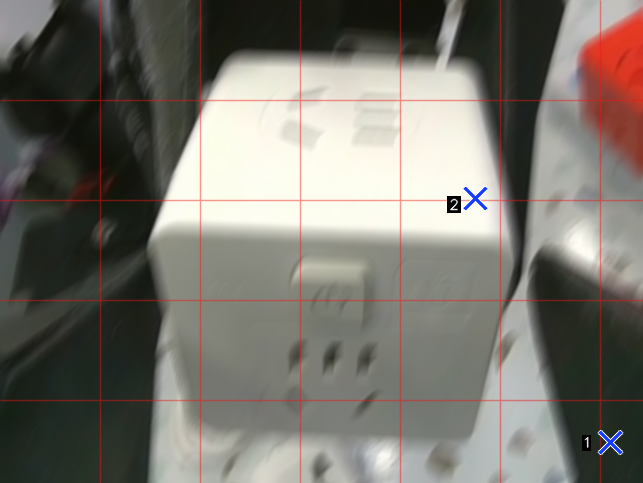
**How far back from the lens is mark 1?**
104 millimetres

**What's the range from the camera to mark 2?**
106 millimetres

